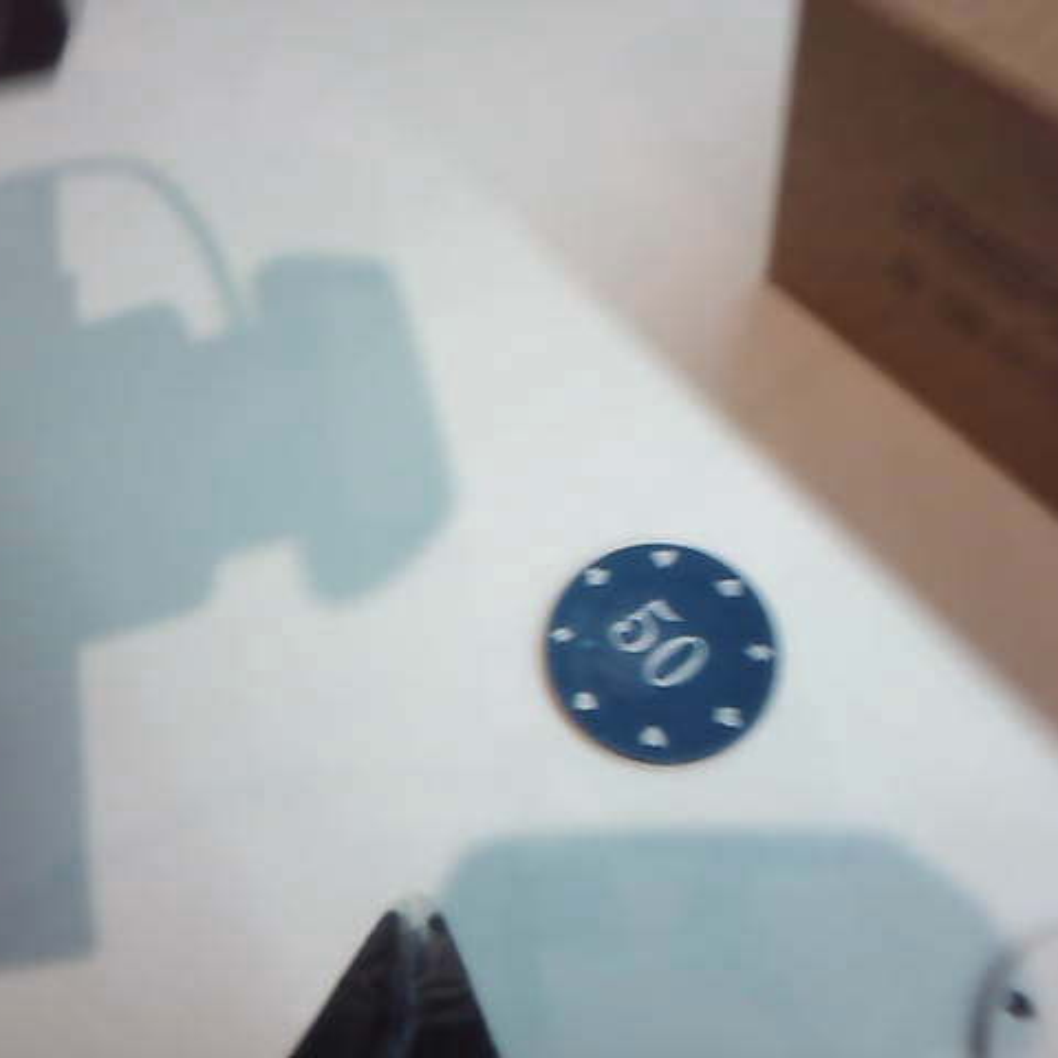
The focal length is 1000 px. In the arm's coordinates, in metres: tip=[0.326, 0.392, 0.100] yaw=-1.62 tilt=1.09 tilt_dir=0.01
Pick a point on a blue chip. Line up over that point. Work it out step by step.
Blue chip: pixel (662, 649)
Spot straight below the gripper: (494, 989)
Gap right in the image ≈ 0.028 m
Gap up in the image ≈ 0.051 m
Image right, in the arm's axes = (cos(yaw), sin(yaw)) = (cos(-1.62), sin(-1.62)) = (-0.049, -0.999)
Image up, in the arm's axes = (-sin(yaw), cos(yaw)) = (0.999, -0.049)
Move = gap right · image right + gap up · image up = 0.028 · (-0.049, -0.999) + 0.051 · (0.999, -0.049) = (0.050, -0.030) m
Target = tip + move = (0.326, 0.392) + (0.050, -0.030) = (0.376, 0.362) m
Distance to move = √(0.050² + (-0.030)²) = 0.058 m
Lined up already (within 0.02 m)? 0.058 ≥ 0.02, so no
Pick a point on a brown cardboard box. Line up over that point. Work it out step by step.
Brown cardboard box: pixel (990, 199)
Spot straight below the gripper: (494, 989)
Gap right in the image ≈ 0.075 m
Gap up in the image ≈ 0.098 m
Image right, in the arm's axes = (cos(yaw), sin(yaw)) = (cos(-1.62), sin(-1.62)) = (-0.049, -0.999)
Image up, in the arm's axes = (-sin(yaw), cos(yaw)) = (0.999, -0.049)
Move = gap right · image right + gap up · image up = 0.075 · (-0.049, -0.999) + 0.098 · (0.999, -0.049) = (0.094, -0.080) m
Target = tip + move = (0.326, 0.392) + (0.094, -0.080) = (0.420, 0.312) m
Distance to move = √(0.094² + (-0.080)²) = 0.123 m
Lined up already (within 0.02 m)? 0.123 ≥ 0.02, so no
